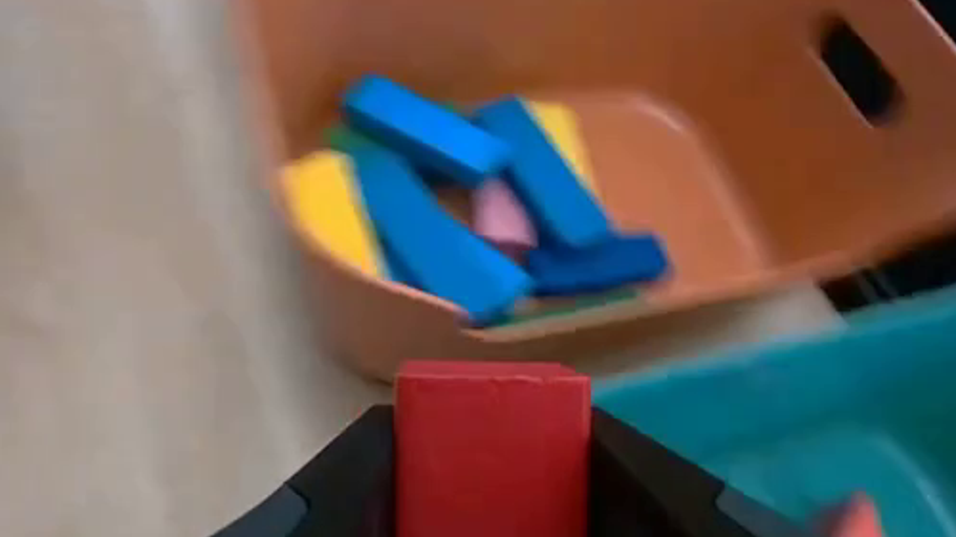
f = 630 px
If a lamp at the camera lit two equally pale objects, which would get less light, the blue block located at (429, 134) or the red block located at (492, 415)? The blue block
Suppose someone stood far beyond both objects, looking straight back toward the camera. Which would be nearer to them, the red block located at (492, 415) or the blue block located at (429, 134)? The blue block
